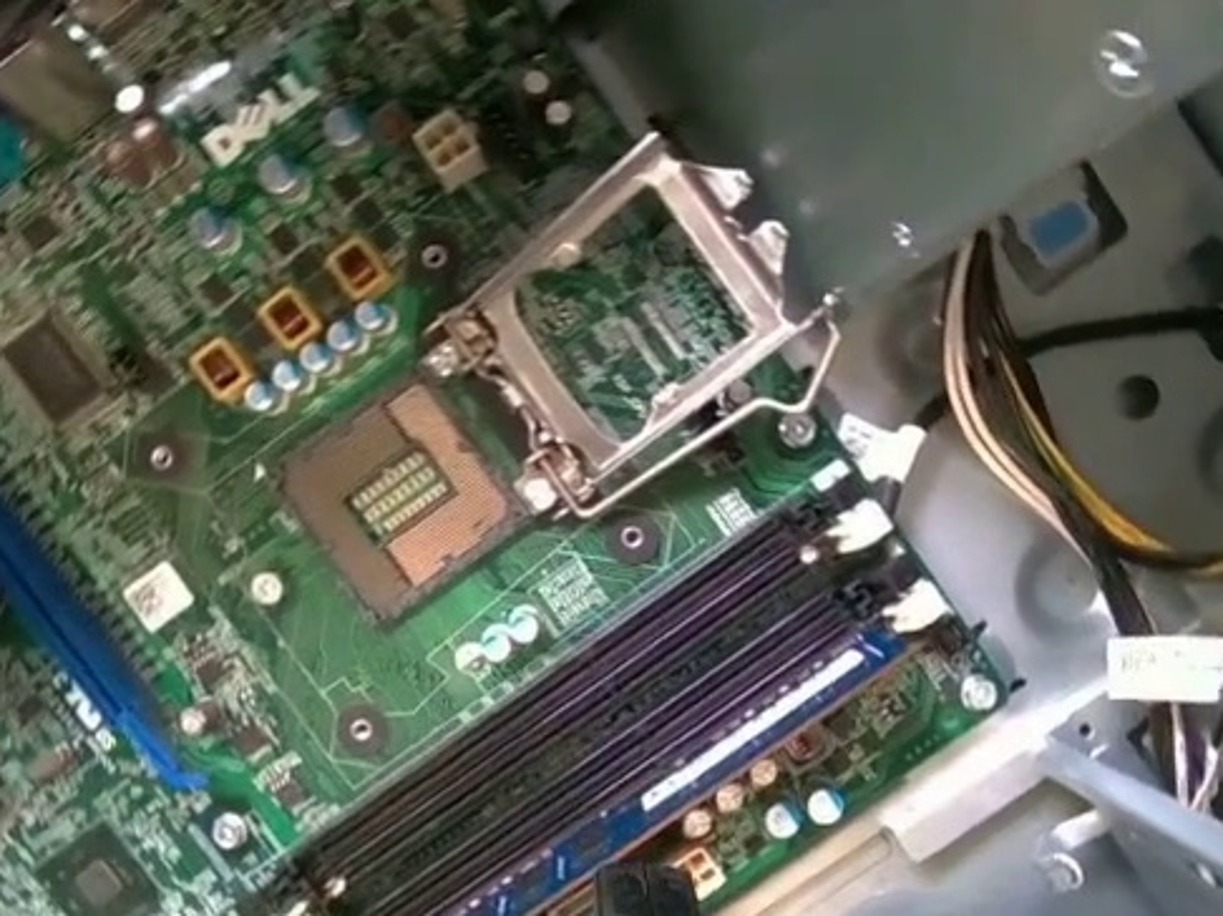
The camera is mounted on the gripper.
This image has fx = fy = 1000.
Q: To pick up the open processor socket, how wide is it across (millimetres)? Reply in plain English.
A: It's about 38 mm across.
Q: Depth to the green motherboard, please. I need it in millimetres. Reply in plain English.
A: About 222 mm.
Q: Compute the norm of the vector from the green motherboard at pixel x=149, y=514 to the ram at pixel x=705, y=758. I need it in millimetres. Reply in plain English.
A: I get 134 mm.
